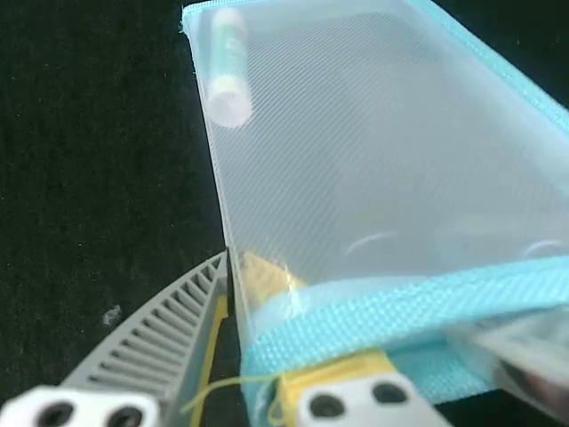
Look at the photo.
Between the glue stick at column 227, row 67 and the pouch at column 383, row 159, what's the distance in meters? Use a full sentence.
Going straight from the glue stick at column 227, row 67 to the pouch at column 383, row 159 covers 0.109 m.

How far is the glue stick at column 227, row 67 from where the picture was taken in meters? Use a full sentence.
The estimated depth of the glue stick at column 227, row 67 from the camera is 0.235 m.

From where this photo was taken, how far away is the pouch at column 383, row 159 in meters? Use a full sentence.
The z-distance from the camera to the pouch at column 383, row 159 is 0.193 m.

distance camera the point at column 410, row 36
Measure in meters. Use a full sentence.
Along the camera's viewing axis, the point at column 410, row 36 is 0.242 m out.

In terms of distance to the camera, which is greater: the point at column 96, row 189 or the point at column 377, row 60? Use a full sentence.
Of the pair the point at column 96, row 189 and the point at column 377, row 60, the one farther out is the point at column 96, row 189.

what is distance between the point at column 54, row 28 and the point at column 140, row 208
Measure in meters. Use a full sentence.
The Euclidean distance from the point at column 54, row 28 to the point at column 140, row 208 measures 0.151 m.

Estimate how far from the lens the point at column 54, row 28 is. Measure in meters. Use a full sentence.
The point at column 54, row 28 appears at a camera distance of 0.298 m.

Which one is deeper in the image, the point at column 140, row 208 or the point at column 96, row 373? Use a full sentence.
Comparing how far the point at column 96, row 373 and the point at column 140, row 208 are from the camera, the farther is the point at column 140, row 208.

